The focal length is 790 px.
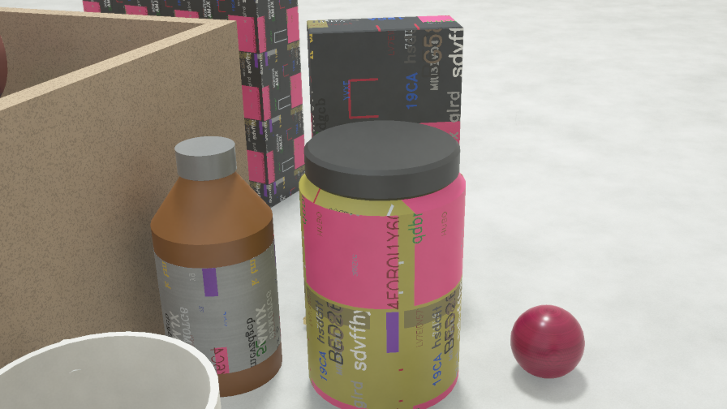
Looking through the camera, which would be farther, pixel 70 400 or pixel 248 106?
pixel 248 106

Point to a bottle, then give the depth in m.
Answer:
(219, 266), 0.394 m

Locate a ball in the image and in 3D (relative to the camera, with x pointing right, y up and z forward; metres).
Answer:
(547, 341), at (0.096, -0.071, 0.414)

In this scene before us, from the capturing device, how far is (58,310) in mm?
379

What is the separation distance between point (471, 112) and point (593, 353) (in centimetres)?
46.9

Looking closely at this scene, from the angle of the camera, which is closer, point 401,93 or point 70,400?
point 70,400

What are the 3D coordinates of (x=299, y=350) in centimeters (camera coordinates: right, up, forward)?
(-3.7, -8.5, 46.4)

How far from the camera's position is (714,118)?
85.0cm

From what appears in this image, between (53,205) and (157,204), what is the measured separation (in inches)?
3.30

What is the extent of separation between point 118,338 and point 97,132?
117mm

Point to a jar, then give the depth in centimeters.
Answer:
[382, 263], 36.4 centimeters

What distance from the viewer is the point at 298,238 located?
59.9cm

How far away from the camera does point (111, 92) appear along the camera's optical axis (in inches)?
15.57

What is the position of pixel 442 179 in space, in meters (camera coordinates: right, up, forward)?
(0.036, 0.011, 0.363)

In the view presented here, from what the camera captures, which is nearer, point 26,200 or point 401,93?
point 26,200

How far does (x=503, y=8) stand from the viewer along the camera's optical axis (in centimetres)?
147.4

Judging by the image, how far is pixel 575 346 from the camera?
0.417 m

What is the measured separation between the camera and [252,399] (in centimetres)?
42.3

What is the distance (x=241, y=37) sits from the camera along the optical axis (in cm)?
60.3

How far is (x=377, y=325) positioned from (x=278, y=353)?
0.089 meters
